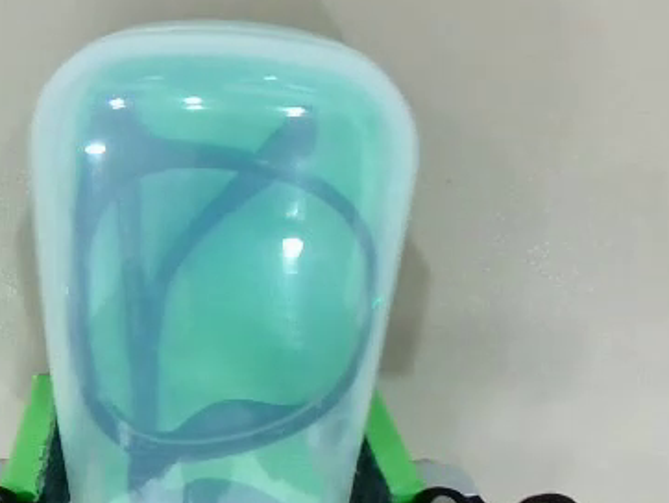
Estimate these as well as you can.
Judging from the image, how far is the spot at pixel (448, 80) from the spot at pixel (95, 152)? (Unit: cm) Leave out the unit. 6.7
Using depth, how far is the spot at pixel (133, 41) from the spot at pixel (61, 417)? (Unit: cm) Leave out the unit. 6.8
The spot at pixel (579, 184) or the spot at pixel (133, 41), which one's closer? spot at pixel (133, 41)
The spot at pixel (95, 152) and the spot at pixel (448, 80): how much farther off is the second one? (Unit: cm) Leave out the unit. 2.9
